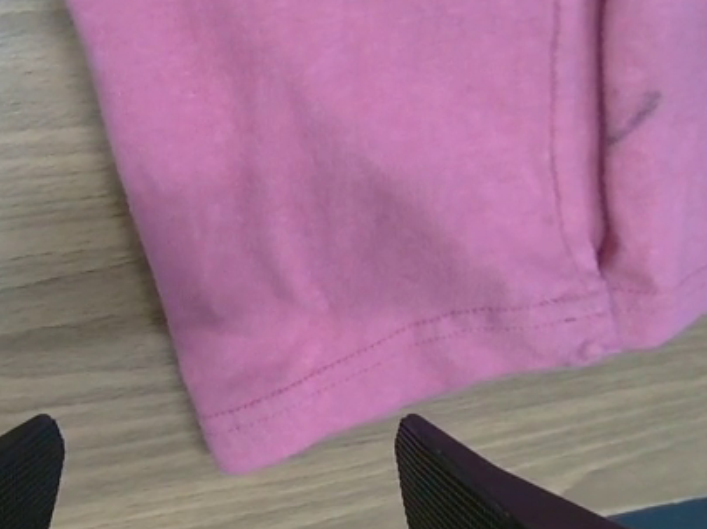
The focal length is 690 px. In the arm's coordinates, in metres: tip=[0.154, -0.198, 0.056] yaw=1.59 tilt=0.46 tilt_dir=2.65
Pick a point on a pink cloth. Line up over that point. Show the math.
Pink cloth: at (432, 156)
Going straight down, the gripper lands at: (196, 340)
Offset right in the picture ≈ 0.067 m
Offset up in the picture ≈ 0.044 m
Picture right, in the arm's axes = (cos(yaw), sin(yaw)) = (cos(1.59), sin(1.59)) = (-0.019, 1.000)
Picture up, in the arm's axes = (-sin(yaw), cos(yaw)) = (-1.000, -0.019)
Move = offset right × picture right + offset up × picture up = 0.067 × (-0.019, 1.000) + 0.044 × (-1.000, -0.019) = (-0.045, 0.066) m
Goal = tip + move = (0.154, -0.198) + (-0.045, 0.066) = (0.109, -0.132) m
Distance to move = √((-0.045)² + 0.066²) = 0.080 m
Lined up already (within 0.02 m)? 0.080 ≥ 0.02, so no
